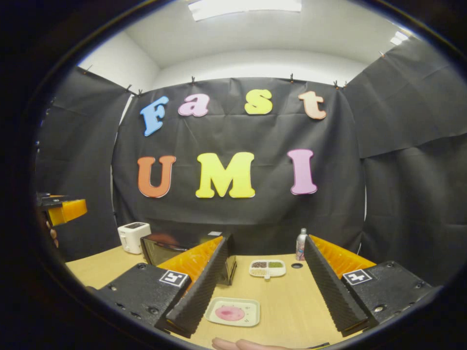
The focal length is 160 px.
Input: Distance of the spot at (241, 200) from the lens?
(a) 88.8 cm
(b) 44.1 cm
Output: a
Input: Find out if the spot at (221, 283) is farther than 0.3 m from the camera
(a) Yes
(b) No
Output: a
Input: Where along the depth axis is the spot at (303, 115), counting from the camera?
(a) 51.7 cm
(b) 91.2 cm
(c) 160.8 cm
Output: b
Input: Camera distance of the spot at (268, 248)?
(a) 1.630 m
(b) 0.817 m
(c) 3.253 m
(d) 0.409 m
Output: b
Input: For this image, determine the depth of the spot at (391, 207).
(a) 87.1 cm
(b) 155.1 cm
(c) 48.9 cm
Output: c
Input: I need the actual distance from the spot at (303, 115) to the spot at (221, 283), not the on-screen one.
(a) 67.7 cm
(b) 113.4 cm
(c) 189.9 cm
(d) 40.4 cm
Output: b
